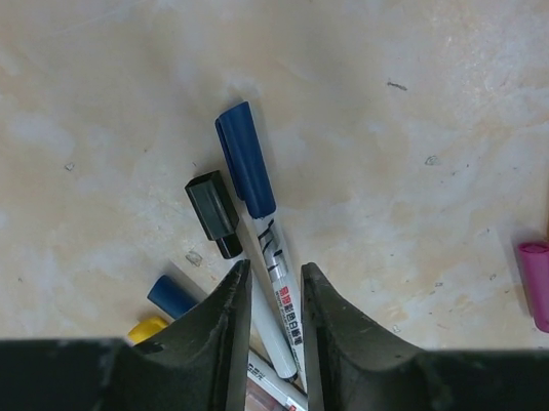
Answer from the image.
(1) From the camera, how far is pixel <239, 373>? Tell me briefly.
Solution: Estimated at 9.4 centimetres.
(2) Between pixel <480, 295> and pixel <510, 340>, how far is it? Tell me briefly.
Solution: Around 3.0 centimetres.
(3) Ranking pixel <34, 100> and pixel <317, 304> by distance from the camera, which comes out farther? Tell me briefly.
Solution: Probably pixel <34, 100>.
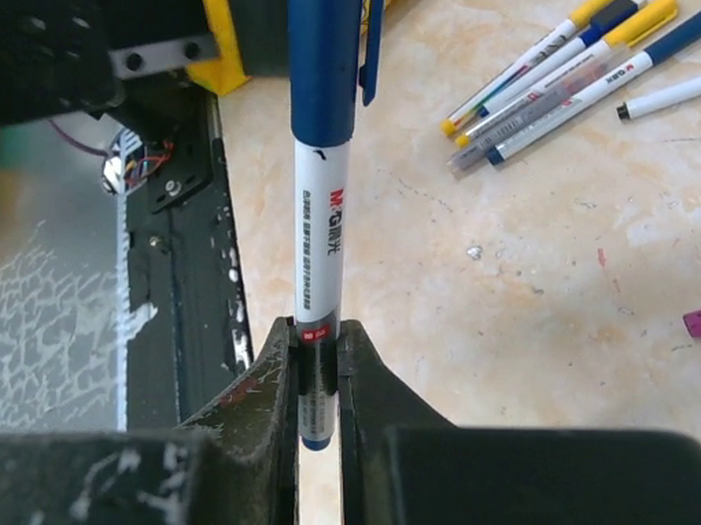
(4) From the camera, how far is pixel <284, 69>? Tell me briefly.
Solution: Estimated at 14.9 centimetres.
(5) Between pixel <545, 173> and pixel <54, 309>, how far is it? Tell me briefly.
Solution: Around 45.0 centimetres.
(6) Ranking pixel <419, 111> and pixel <534, 376> by distance from the camera, which comes out farther? Tell me briefly.
Solution: Probably pixel <419, 111>.
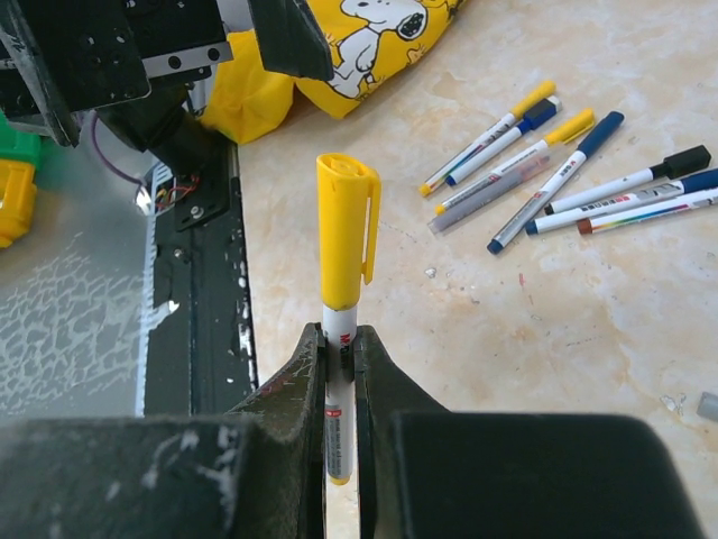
(7) From the camera, how far is pixel <662, 286>? Tell me briefly.
Solution: Estimated at 27.0 centimetres.
(8) Between pixel <306, 24> and pixel <597, 56>, how far is it? Tell me briefly.
Solution: Around 31.1 centimetres.
(9) Ranking pixel <494, 26> and pixel <597, 56> by distance from the camera, which comes out farther? Tell me briefly.
Solution: Probably pixel <494, 26>.
